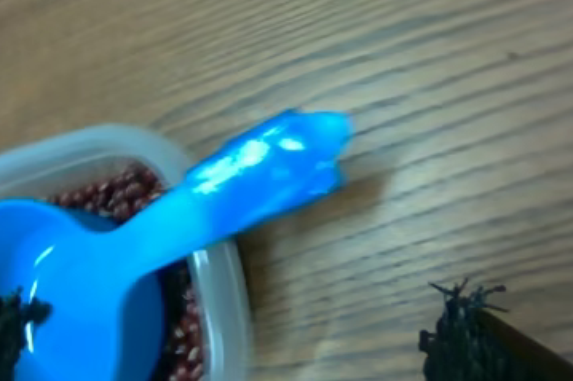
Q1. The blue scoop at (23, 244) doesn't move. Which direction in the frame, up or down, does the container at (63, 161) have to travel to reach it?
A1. down

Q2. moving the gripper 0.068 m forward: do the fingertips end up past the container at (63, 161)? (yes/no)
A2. No

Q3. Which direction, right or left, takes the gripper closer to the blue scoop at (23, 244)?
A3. left

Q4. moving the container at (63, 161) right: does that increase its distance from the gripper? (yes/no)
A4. No

